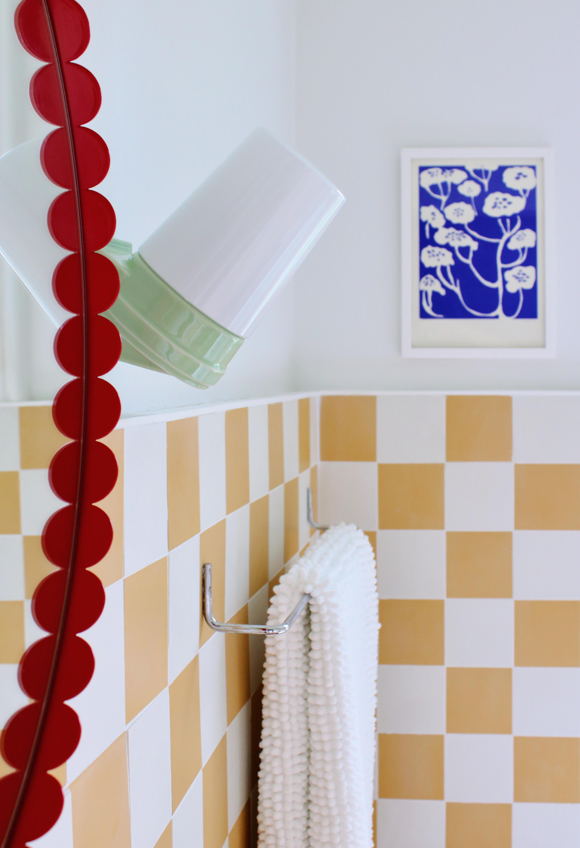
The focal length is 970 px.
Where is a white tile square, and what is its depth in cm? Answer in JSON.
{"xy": [102, 685], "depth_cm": 62.4}
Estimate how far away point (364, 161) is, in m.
1.33
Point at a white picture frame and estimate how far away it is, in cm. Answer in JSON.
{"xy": [543, 271], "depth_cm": 131.5}
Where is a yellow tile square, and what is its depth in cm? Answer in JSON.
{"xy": [146, 637], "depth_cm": 67.7}
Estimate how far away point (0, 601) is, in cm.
46.7
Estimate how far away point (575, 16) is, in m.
1.31
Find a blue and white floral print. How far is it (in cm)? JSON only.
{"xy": [478, 242], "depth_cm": 131.6}
